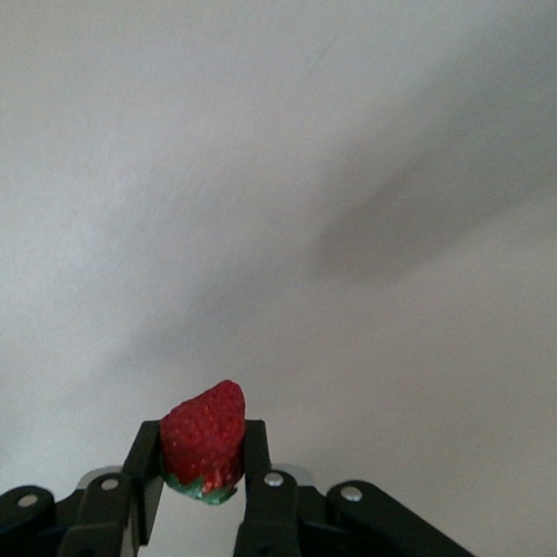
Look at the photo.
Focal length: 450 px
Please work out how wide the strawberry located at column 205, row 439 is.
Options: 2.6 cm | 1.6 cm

2.6 cm

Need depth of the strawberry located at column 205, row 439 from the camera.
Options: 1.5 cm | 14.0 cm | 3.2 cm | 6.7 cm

14.0 cm

